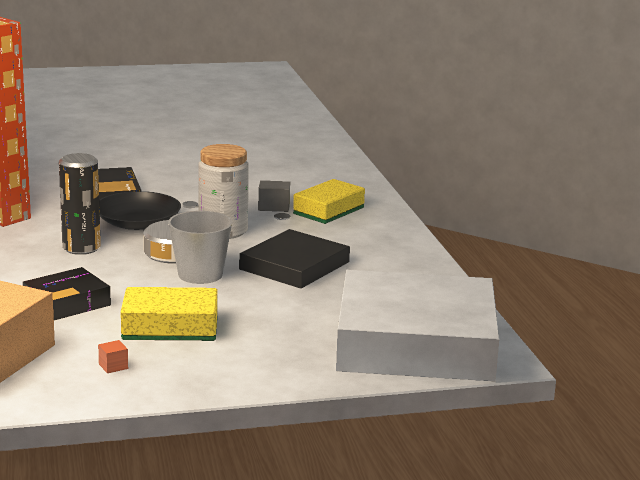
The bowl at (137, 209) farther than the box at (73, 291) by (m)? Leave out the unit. 0.34
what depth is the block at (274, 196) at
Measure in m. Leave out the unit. 2.01
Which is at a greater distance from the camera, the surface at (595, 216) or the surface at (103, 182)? surface at (595, 216)
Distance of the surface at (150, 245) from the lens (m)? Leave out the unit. 1.82
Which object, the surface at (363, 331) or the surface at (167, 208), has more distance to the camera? surface at (167, 208)
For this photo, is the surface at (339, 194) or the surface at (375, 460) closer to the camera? surface at (339, 194)
